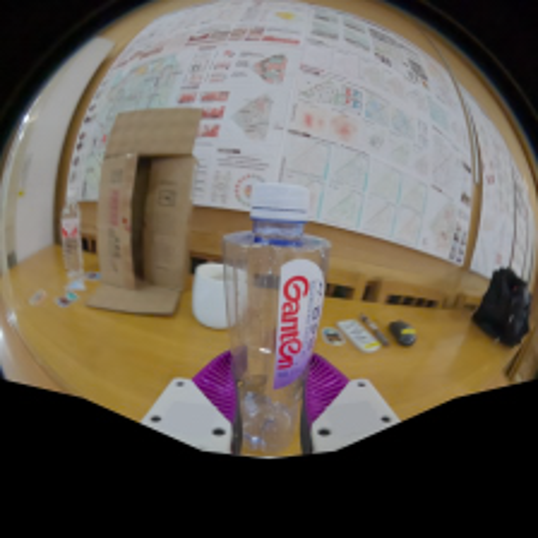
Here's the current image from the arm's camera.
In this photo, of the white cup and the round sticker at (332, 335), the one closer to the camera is the white cup.
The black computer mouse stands 35 mm high.
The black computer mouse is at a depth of 389 mm.
